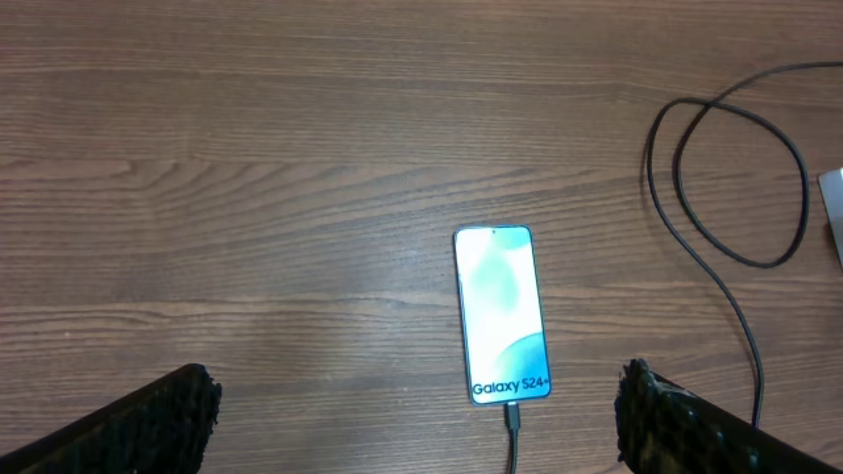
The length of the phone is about 15.7 cm.
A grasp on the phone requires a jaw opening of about 7.3 cm.
